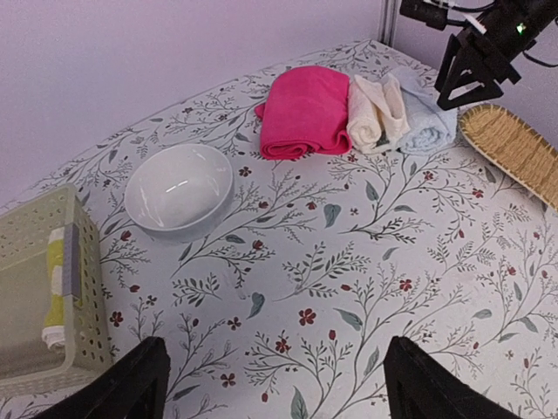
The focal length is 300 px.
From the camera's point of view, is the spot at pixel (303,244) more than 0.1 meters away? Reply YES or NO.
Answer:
YES
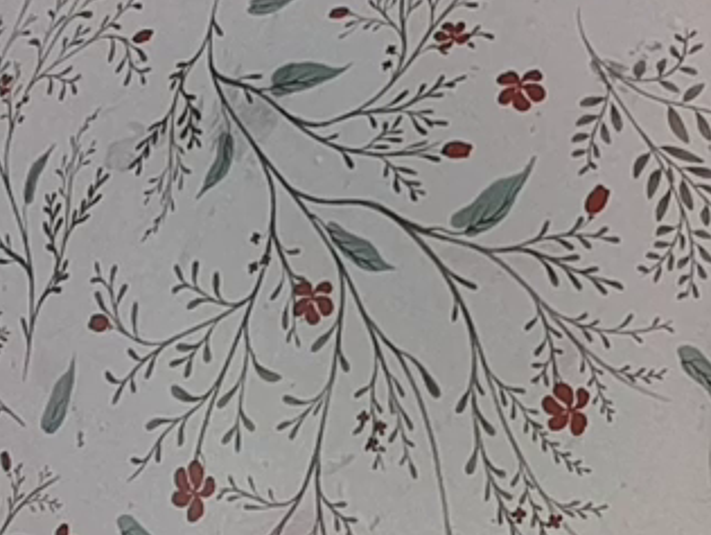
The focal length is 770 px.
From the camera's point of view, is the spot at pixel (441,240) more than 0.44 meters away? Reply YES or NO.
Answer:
NO
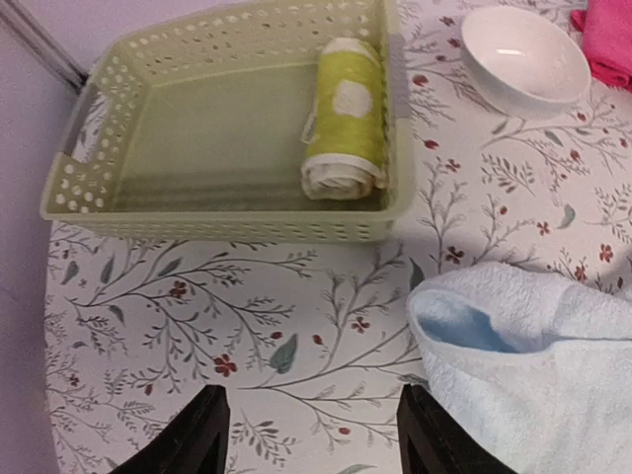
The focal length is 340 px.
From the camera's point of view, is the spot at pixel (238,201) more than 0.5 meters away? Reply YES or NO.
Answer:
NO
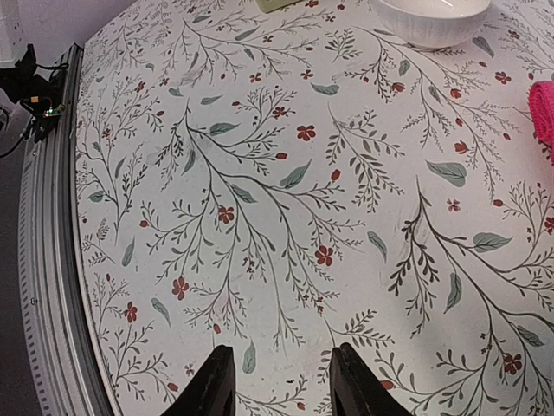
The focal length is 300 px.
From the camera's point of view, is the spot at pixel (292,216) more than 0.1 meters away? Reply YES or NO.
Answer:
YES
